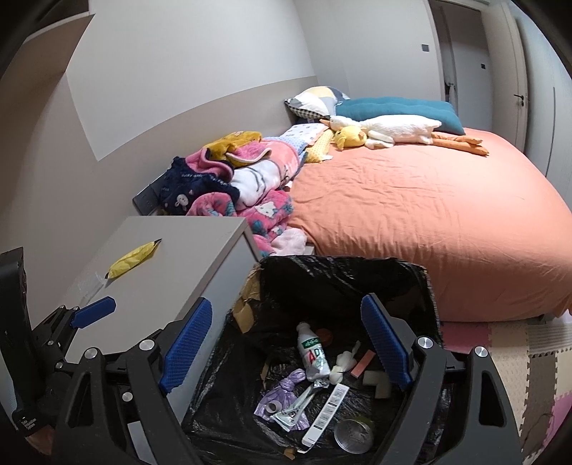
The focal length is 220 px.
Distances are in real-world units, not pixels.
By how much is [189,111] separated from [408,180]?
3.298 ft

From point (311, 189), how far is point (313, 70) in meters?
2.162

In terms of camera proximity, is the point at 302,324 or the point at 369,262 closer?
the point at 369,262

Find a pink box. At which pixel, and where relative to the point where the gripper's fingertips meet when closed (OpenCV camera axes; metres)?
[362,365], offset (0.158, 0.226, 0.258)

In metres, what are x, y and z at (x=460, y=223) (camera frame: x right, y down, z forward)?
(0.626, -0.062, 0.605)

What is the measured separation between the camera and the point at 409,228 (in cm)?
66.3

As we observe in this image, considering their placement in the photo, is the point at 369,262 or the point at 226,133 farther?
the point at 226,133

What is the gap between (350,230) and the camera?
727 millimetres

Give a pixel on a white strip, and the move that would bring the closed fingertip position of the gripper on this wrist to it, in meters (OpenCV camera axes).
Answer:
(327,411), offset (0.077, 0.293, 0.194)

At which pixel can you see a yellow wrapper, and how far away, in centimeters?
[134,259], 36.2 centimeters

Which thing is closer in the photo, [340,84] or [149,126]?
[149,126]

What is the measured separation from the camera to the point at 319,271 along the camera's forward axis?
40.1cm

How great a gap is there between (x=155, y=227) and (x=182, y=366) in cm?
47.8

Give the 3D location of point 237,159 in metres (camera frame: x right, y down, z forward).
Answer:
(-0.180, -0.298, 0.760)

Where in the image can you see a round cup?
[352, 434]

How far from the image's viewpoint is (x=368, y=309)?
106 millimetres

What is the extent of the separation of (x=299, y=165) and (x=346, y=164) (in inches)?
10.06

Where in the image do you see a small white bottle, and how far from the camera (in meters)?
(312, 352), 0.414 meters

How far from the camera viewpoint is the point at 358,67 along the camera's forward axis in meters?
1.894

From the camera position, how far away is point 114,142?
488mm

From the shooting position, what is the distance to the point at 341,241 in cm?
72.2

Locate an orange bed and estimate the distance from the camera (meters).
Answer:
[429,214], 0.678 meters

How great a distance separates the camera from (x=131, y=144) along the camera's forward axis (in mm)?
552
